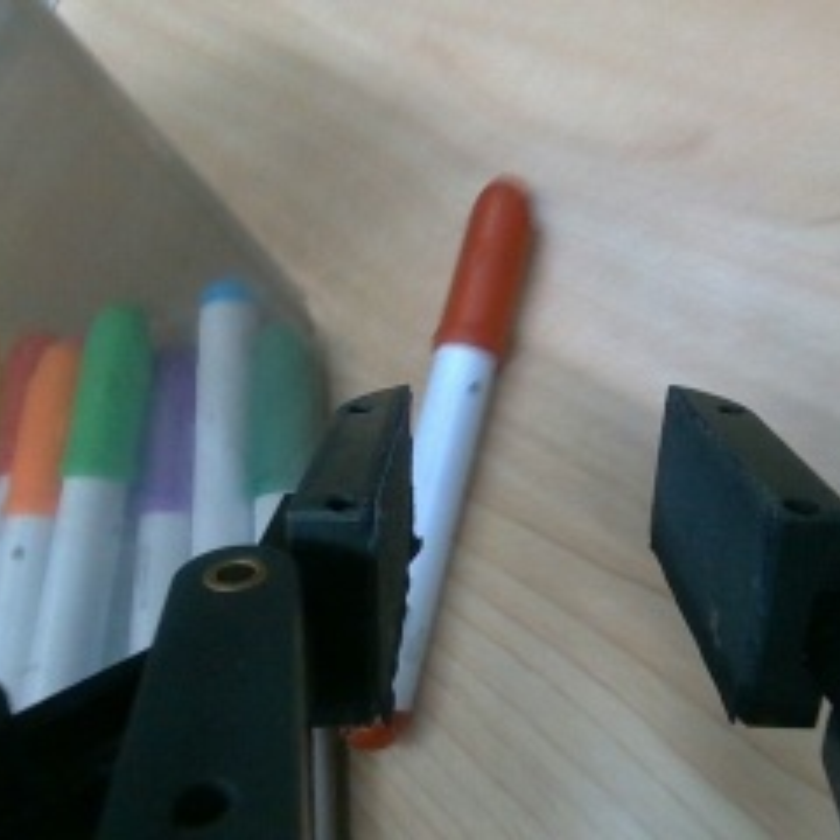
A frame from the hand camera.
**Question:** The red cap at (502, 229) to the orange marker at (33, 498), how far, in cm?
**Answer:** Around 12.7 centimeters.

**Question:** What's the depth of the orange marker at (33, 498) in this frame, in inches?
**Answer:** Around 7.0 inches.

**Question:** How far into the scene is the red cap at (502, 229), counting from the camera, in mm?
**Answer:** Around 183 millimeters.

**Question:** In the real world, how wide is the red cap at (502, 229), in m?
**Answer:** Around 0.015 meters.

